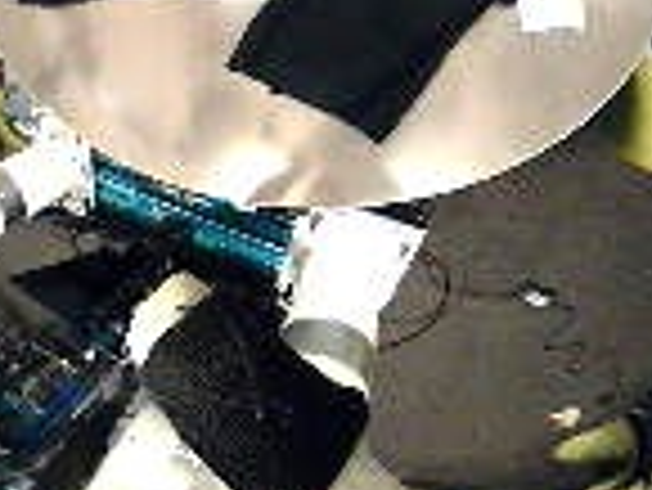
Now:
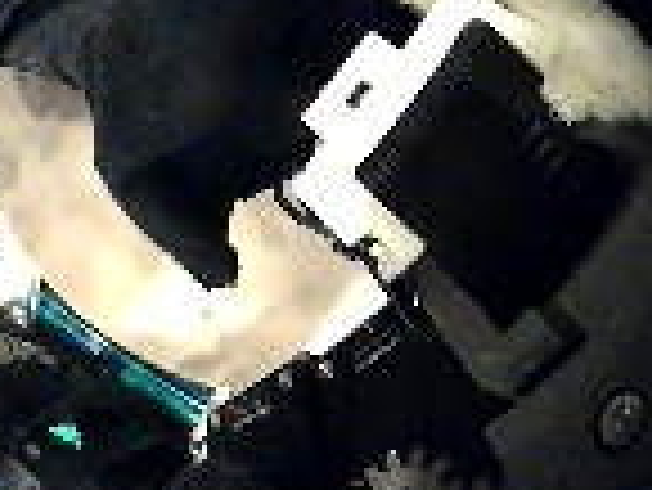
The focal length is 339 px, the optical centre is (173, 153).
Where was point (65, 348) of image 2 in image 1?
[131, 226]
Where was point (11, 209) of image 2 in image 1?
[45, 88]
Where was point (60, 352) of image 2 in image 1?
[128, 232]
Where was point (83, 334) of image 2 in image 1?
[147, 206]
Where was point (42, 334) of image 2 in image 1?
[105, 218]
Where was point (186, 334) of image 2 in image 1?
[255, 154]
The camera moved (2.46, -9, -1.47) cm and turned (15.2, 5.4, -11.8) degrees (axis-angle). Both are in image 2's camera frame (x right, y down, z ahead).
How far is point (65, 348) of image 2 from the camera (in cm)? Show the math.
In image 1: (131, 226)
Lens distortion: too large to triangulate
Estimated depth ≈ 52.1 cm
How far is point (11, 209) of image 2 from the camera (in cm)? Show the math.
In image 1: (45, 88)
Lens distortion: too large to triangulate
Estimated depth ≈ 45.3 cm
